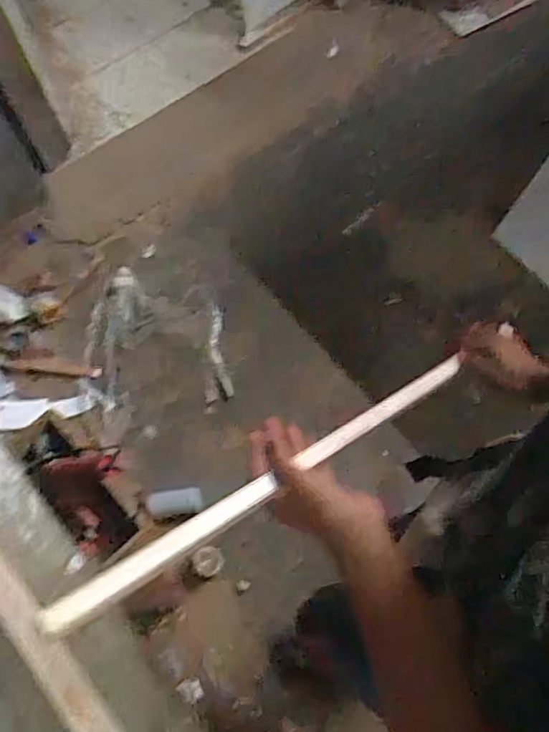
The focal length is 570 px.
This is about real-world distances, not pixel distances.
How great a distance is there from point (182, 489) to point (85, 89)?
57.11 inches

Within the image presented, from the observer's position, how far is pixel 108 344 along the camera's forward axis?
168.5 cm

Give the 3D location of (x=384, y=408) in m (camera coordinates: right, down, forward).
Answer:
(0.128, 0.050, 0.658)

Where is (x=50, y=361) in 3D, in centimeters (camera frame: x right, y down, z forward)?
(-65.9, -1.4, 166.6)

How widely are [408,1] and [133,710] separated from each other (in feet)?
7.688

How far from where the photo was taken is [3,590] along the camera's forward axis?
2.006 feet

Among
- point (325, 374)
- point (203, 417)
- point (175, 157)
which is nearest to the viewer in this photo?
point (203, 417)

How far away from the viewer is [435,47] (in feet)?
7.146

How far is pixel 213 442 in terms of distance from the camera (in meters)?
1.586

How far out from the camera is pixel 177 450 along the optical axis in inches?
60.82

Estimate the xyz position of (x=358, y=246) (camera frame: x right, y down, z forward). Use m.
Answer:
(0.281, -0.401, 1.891)

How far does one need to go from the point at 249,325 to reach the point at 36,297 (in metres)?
0.660

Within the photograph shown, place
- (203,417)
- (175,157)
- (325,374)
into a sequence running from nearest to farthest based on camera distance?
(203,417)
(325,374)
(175,157)

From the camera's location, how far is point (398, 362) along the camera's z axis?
1851mm

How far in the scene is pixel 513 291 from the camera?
183.4 cm

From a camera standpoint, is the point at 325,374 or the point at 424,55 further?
the point at 424,55

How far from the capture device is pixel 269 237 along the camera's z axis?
182.8 cm

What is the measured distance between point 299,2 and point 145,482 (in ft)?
6.097

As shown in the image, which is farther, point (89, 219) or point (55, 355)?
point (89, 219)

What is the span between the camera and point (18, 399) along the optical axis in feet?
5.160

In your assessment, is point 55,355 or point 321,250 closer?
point 55,355

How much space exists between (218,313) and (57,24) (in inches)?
46.36

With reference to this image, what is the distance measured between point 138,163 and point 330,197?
695mm
